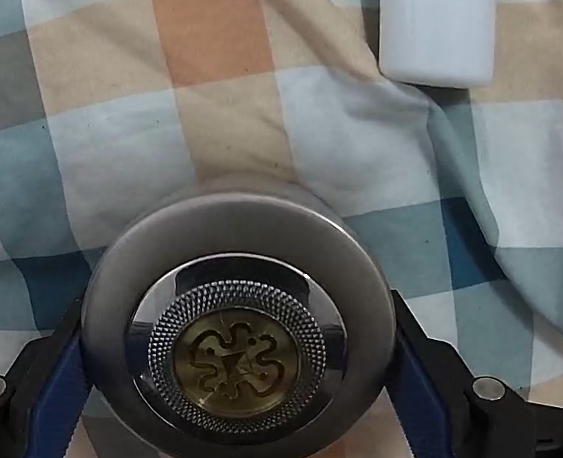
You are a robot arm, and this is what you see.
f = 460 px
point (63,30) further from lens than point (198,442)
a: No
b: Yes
b
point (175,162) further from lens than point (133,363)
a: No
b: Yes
b
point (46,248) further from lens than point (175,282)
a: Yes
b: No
a
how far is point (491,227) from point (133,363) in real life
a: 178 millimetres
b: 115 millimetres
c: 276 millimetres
b
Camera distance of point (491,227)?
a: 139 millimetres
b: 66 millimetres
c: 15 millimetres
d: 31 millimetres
a
